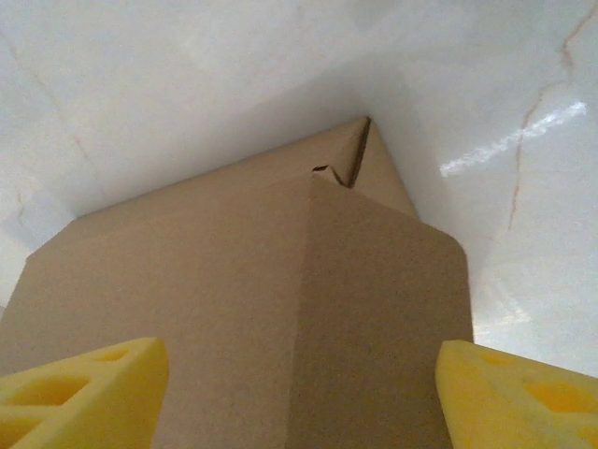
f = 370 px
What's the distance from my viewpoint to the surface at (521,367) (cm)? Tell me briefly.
It's roughly 7.5 centimeters from the lens.
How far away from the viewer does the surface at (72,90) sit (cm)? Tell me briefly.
About 20.6 centimeters from the camera.
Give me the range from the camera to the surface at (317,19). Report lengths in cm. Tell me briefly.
About 13.8 centimeters.
